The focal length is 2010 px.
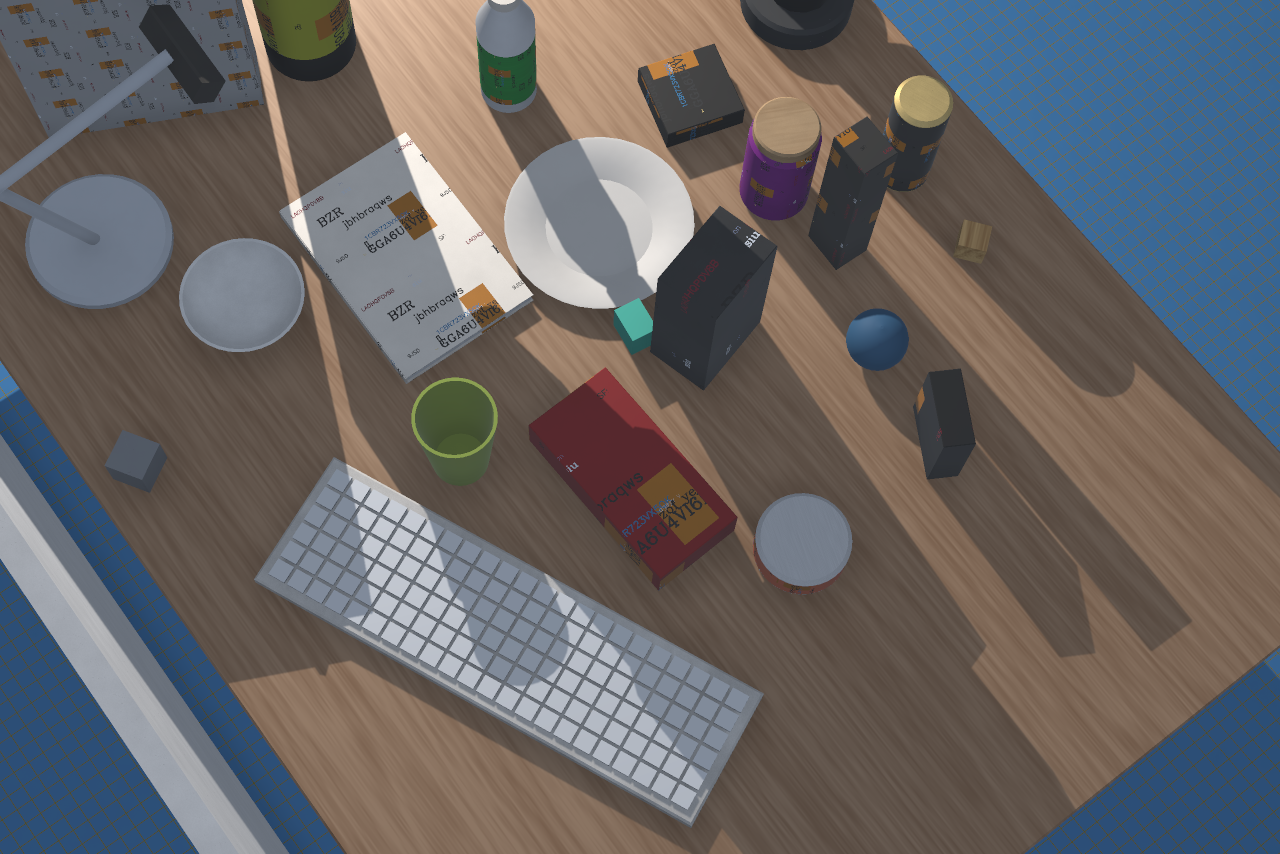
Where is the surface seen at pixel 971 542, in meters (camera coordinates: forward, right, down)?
(1.795, 0.296, 0.103)

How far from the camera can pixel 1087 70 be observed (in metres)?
2.94

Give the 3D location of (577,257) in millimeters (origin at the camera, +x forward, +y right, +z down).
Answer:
(1874, -58, -158)

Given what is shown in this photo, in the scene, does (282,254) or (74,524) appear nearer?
(282,254)

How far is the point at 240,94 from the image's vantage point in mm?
1896

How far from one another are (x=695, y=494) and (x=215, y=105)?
0.60 m

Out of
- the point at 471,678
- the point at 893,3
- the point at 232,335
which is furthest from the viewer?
the point at 893,3

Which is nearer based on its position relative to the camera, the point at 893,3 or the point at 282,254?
the point at 282,254

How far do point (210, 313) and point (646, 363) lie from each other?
402 millimetres

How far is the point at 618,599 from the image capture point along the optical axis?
1.76 meters

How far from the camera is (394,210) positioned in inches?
73.79

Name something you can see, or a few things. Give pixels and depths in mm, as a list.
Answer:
- ball [877,339]: 1801 mm
- book [406,257]: 1858 mm

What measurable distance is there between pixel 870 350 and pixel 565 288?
28.6cm

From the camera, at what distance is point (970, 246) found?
1866 mm

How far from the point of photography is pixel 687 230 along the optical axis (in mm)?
1874

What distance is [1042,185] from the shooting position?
112.96 inches

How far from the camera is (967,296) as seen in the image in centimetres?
187.8

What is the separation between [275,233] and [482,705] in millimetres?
493
